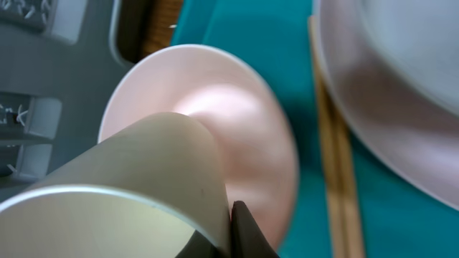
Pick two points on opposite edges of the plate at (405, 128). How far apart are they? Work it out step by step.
Real span ≈ 3.2 cm
Edges: (355, 133), (408, 86)
Span in pixels = √((408 - 355)² + (133 - 86)²) = 71 px
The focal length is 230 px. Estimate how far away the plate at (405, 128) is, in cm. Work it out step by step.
Depth = focal length × real span / span in pixels = 230 × 3.2 / 71 = 10.4 cm
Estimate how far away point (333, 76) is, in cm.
11.3
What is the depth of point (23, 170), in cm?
14.9
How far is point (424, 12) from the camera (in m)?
0.10
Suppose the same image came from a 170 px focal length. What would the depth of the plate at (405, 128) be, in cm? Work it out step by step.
Depth = focal length × real span / span in pixels = 170 × 3.2 / 71 = 7.7 cm
